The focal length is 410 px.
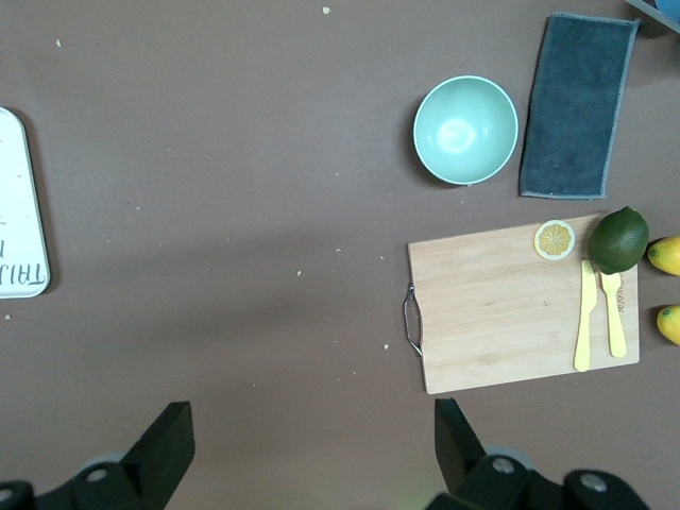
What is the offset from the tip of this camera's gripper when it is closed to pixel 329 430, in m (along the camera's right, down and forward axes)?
(-0.009, 0.215, 0.482)

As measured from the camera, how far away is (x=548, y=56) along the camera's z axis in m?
0.542

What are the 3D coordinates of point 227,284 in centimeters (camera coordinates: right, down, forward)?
(-16.7, 4.0, 60.1)

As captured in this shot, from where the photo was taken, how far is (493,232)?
58.0 centimetres

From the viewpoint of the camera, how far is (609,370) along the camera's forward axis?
2.055 ft

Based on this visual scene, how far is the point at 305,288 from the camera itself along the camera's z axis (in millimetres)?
602

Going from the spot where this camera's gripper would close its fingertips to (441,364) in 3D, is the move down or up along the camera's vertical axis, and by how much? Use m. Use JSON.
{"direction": "down", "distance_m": 0.102}

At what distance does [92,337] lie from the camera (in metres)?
0.616

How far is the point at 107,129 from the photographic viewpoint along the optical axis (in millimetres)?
562

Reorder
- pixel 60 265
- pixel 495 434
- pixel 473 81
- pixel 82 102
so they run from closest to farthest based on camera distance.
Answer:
pixel 473 81 < pixel 82 102 < pixel 60 265 < pixel 495 434

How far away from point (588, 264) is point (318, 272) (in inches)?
15.32

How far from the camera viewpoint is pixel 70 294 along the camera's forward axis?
0.604 metres

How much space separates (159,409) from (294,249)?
0.334m

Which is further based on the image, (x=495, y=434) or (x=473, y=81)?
(x=495, y=434)

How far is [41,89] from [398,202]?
1.676 feet

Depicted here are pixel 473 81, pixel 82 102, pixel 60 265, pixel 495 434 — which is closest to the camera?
pixel 473 81

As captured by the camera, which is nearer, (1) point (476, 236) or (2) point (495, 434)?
(1) point (476, 236)

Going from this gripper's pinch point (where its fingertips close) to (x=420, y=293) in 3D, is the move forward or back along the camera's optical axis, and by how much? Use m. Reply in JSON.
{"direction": "forward", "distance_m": 0.430}

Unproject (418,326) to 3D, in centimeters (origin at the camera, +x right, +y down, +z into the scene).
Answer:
(11.2, 10.4, 61.0)

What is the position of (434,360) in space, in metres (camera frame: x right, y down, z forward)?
(0.137, 0.155, 0.613)

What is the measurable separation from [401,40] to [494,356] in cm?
46.6

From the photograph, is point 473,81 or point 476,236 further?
point 476,236

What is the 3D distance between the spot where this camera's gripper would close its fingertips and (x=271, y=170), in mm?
455

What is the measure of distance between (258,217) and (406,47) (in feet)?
1.000

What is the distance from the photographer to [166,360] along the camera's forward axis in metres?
0.623

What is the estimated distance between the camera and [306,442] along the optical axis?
2.130 ft

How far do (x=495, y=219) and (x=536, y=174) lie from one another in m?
0.081
